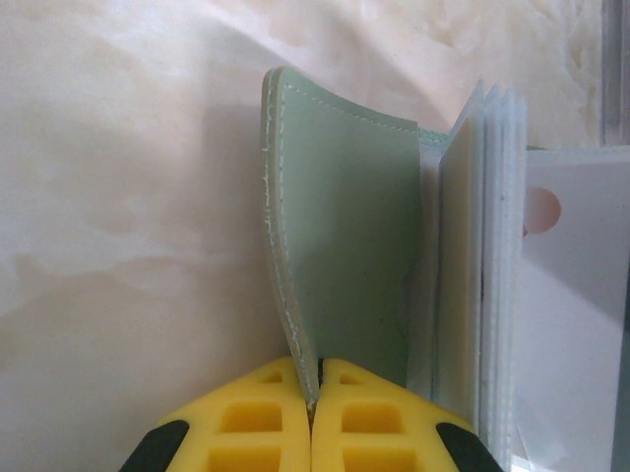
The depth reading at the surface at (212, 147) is 82 millimeters.
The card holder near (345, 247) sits 90 millimeters from the camera.
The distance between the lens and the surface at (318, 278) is 84 millimeters.
